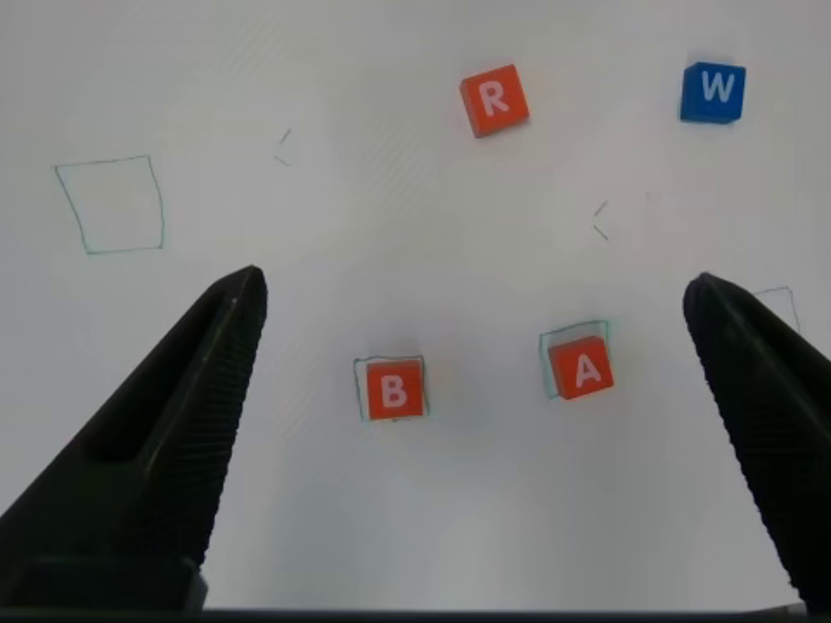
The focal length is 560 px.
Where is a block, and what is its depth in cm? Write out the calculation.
Pixel: (494, 96)
Endpoints: (466, 110), (522, 91)
Span in the image = √((522 - 466)² + (110 - 91)²) = 59 px
True span ≈ 3.2 cm
Distance = focal length × true span / span in the image = 560 × 3.2 / 59 = 30.4 cm
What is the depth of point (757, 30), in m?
0.330
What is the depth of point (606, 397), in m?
0.338
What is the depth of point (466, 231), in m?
0.322
